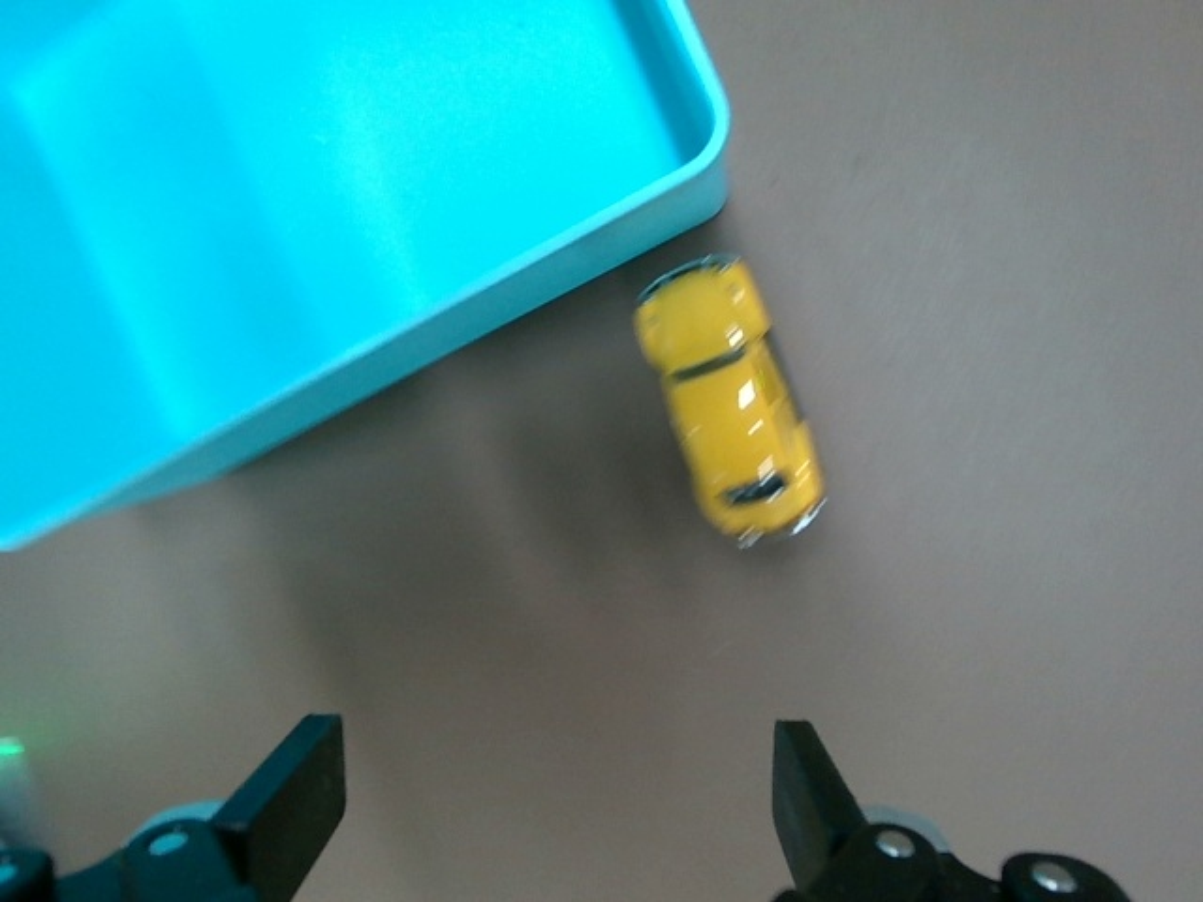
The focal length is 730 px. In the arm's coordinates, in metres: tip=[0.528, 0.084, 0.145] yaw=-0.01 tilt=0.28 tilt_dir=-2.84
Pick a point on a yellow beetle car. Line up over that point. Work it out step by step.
Yellow beetle car: pixel (703, 324)
Going straight down, the gripper lands at: (674, 549)
Error right in the image ~ 0.016 m
Error up in the image ~ 0.091 m
Image right, in the arm's axes = (cos(yaw), sin(yaw)) = (cos(-0.01), sin(-0.01)) = (1.000, -0.010)
Image up, in the arm's axes = (-sin(yaw), cos(yaw)) = (0.010, 1.000)
Move = error right * image right + error up * image up = 0.016 * (1.000, -0.010) + 0.091 * (0.010, 1.000) = (0.017, 0.091) m
Goal = tip + move = (0.528, 0.084) + (0.017, 0.091) = (0.545, 0.175) m
Distance to move = sqrt(0.017**2 + 0.091**2) = 0.093 m
Lined up to begin with (within 0.02 m)? 0.093 >= 0.02, so no
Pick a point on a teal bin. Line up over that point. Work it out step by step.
Teal bin: pixel (273, 202)
Going straight down, the gripper lands at: (674, 549)
Error right in the image ~ -0.181 m
Error up in the image ~ 0.151 m
Image right, in the arm's axes = (cos(yaw), sin(yaw)) = (cos(-0.01), sin(-0.01)) = (1.000, -0.010)
Image up, in the arm's axes = (-sin(yaw), cos(yaw)) = (0.010, 1.000)
Move = error right * image right + error up * image up = -0.181 * (1.000, -0.010) + 0.151 * (0.010, 1.000) = (-0.179, 0.153) m
Goal = tip + move = (0.528, 0.084) + (-0.179, 0.153) = (0.349, 0.237) m
Distance to move = sqrt((-0.179)**2 + 0.153**2) = 0.235 m
Lined up to begin with (within 0.02 m)? 0.235 >= 0.02, so no
